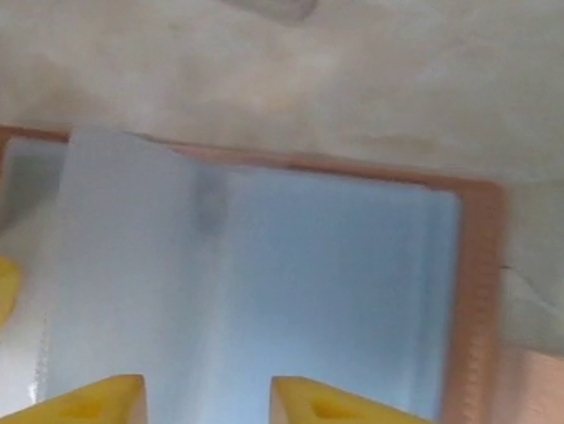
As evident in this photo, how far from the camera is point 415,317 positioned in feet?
0.573

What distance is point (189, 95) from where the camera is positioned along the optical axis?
0.197m

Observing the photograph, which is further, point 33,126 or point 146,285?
point 33,126

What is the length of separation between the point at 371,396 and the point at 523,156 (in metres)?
0.075

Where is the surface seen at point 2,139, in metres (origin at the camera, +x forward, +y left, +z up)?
(0.203, 0.091, 0.023)

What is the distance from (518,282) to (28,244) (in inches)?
5.51

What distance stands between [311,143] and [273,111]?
0.049 ft

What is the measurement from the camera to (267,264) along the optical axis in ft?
0.593

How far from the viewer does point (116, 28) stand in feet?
0.667

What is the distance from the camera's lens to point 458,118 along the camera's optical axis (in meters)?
0.183

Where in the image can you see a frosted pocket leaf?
(129, 255)

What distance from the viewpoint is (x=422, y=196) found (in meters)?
0.182

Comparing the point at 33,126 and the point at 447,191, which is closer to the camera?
the point at 447,191

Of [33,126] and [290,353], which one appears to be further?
[33,126]

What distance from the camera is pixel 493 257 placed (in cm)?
17.8

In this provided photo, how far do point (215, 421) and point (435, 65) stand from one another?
11.5 centimetres

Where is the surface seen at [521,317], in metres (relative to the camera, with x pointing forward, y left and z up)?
(0.177, -0.061, -0.027)

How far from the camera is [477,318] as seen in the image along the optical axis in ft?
0.579
